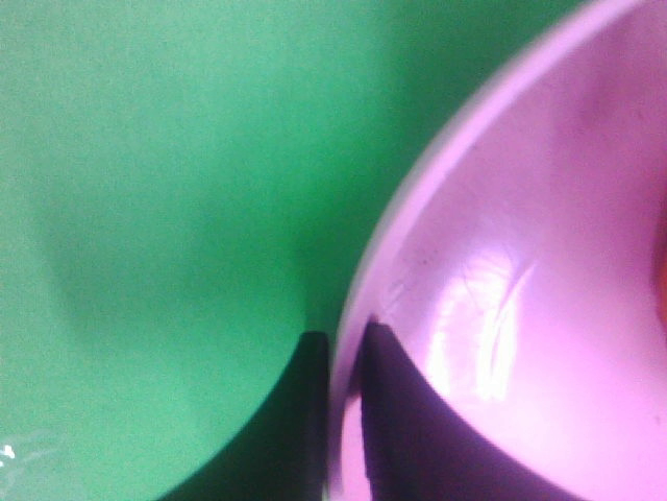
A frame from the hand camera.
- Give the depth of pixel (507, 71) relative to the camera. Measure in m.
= 0.110
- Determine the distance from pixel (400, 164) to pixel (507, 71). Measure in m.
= 0.029
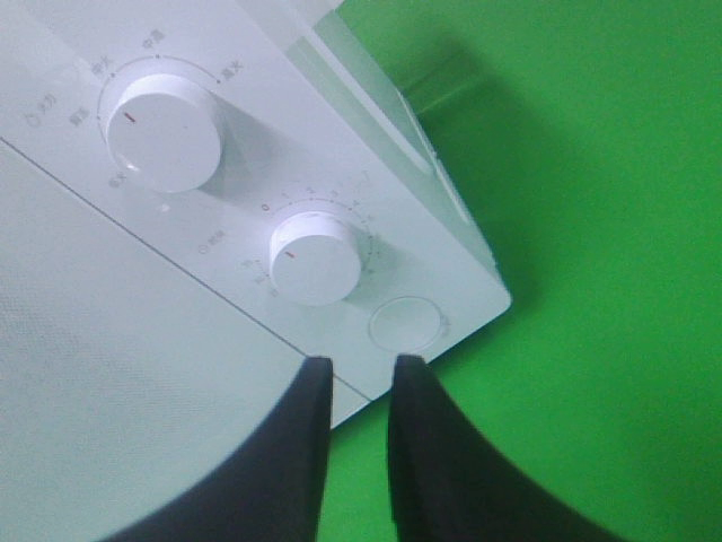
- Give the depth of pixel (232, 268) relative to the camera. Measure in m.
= 0.237
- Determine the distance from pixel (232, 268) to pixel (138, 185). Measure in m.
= 0.049
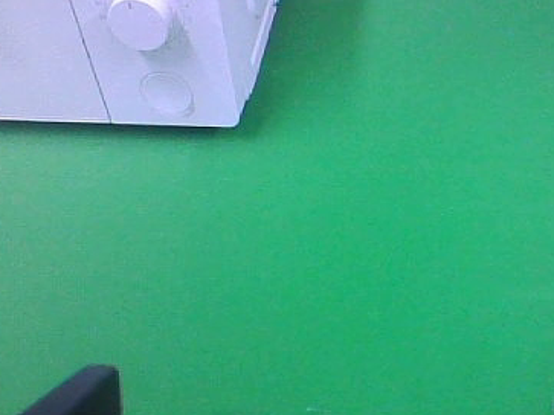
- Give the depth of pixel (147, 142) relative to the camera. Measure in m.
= 0.550
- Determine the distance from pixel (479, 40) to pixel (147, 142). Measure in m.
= 0.270
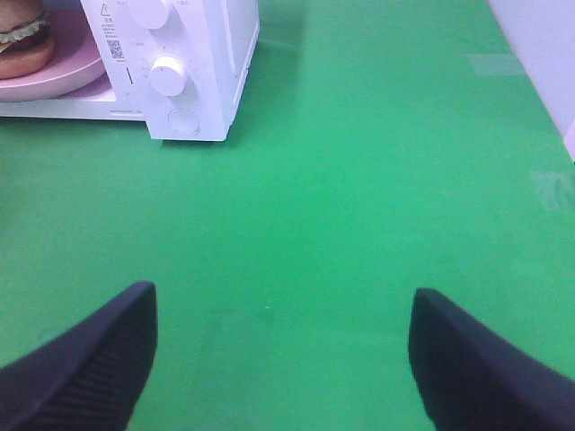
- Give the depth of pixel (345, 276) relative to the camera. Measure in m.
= 0.413
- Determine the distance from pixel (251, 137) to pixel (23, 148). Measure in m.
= 0.275
